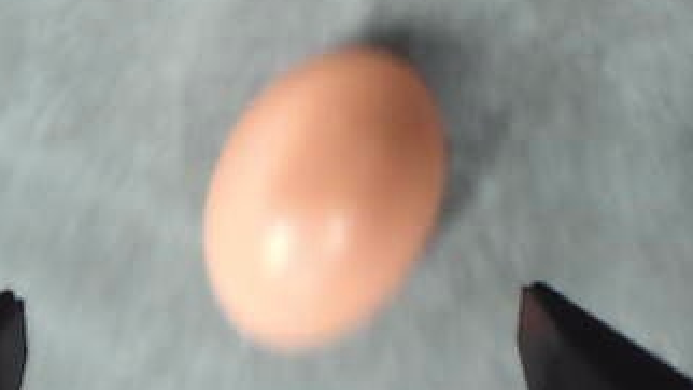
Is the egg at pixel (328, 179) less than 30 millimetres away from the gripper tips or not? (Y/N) N
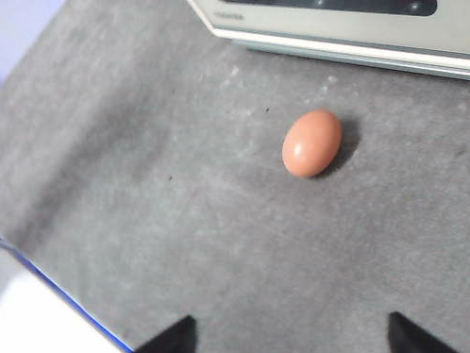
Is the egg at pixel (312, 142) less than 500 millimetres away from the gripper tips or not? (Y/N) Y
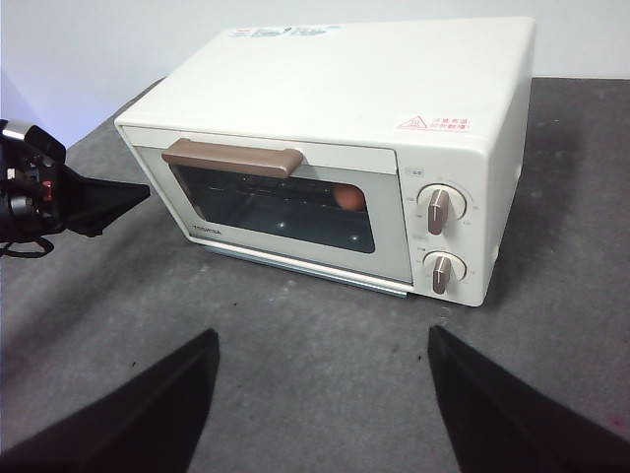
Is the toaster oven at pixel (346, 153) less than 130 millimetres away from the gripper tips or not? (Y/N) N
